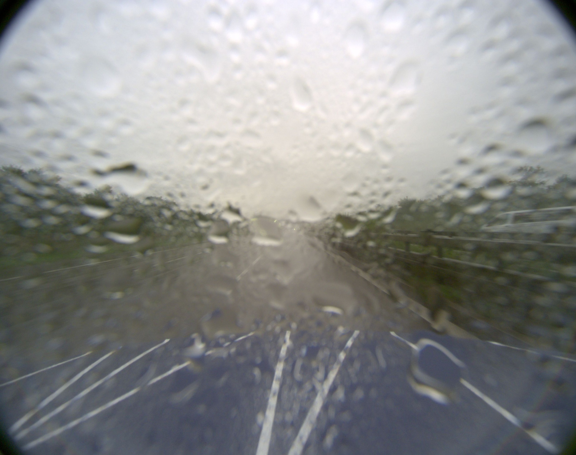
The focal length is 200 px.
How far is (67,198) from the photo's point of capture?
62.1ft

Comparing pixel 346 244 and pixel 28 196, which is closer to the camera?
pixel 346 244

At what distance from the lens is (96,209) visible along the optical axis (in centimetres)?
2179

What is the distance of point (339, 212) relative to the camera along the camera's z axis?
1309 centimetres

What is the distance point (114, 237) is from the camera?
66.8ft

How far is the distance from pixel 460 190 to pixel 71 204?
52.9m

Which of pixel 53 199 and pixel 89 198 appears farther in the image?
pixel 89 198

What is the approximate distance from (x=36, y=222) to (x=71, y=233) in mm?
2142

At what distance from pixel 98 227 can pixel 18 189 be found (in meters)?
5.57

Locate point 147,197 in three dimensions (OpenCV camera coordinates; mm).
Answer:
(-20798, -4781, 29624)

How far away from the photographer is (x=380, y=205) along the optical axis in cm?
7112

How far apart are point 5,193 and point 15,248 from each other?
5.16m

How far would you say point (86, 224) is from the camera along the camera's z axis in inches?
787

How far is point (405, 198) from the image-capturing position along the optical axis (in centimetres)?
5022

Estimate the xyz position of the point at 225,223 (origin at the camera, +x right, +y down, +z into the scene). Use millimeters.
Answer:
(-19310, -1923, 61234)

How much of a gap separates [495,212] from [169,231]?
46.4 metres

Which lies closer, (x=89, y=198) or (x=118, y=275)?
(x=118, y=275)

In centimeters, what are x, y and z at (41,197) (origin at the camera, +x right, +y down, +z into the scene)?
(-1978, -255, 1614)

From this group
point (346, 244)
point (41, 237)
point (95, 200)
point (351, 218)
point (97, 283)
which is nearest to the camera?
point (97, 283)

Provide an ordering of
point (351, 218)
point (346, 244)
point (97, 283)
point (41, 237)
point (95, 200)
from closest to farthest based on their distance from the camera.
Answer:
point (97, 283)
point (346, 244)
point (351, 218)
point (41, 237)
point (95, 200)

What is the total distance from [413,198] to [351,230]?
4532 centimetres

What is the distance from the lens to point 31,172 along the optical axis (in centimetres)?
1659

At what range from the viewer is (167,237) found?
93.6 feet
